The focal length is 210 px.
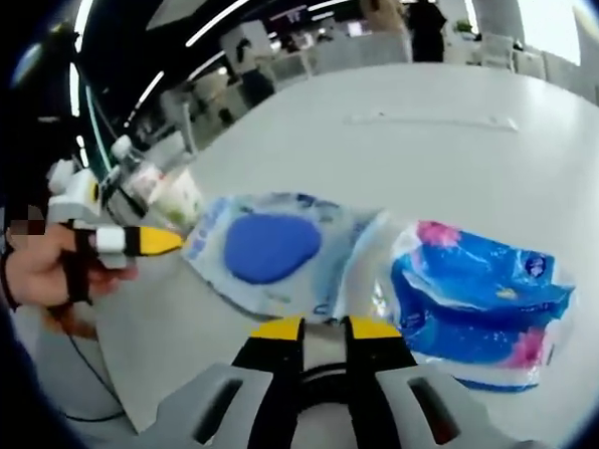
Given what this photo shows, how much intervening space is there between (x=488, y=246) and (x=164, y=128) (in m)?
5.050

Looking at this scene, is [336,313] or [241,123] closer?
[336,313]

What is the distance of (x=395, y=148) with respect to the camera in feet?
0.759

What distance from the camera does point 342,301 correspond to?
0.389ft

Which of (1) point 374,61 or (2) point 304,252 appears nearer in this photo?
(2) point 304,252

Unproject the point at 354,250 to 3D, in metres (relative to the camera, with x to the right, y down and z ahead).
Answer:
(0.035, 0.017, 0.135)

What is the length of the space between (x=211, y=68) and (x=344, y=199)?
180.31 inches

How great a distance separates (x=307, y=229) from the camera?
18.3 cm

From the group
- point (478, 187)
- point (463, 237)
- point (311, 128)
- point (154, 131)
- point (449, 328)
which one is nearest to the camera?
point (449, 328)

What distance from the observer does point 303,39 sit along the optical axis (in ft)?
7.379

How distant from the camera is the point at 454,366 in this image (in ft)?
0.258

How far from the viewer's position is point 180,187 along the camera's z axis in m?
0.222

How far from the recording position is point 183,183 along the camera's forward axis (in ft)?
0.737

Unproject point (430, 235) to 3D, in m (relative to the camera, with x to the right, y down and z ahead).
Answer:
(0.091, 0.008, 0.128)

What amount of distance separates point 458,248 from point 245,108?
401.3 cm

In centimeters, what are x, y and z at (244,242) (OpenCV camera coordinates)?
(-5.3, 1.7, 20.1)

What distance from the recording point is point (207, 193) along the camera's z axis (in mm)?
345

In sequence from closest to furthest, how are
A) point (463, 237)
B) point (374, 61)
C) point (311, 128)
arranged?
1. point (463, 237)
2. point (311, 128)
3. point (374, 61)

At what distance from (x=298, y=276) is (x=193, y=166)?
0.488 meters

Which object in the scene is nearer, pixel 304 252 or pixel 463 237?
pixel 463 237

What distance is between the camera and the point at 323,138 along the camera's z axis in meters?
0.314

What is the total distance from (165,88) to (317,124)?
4916 millimetres

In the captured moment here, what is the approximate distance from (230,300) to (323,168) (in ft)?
0.605
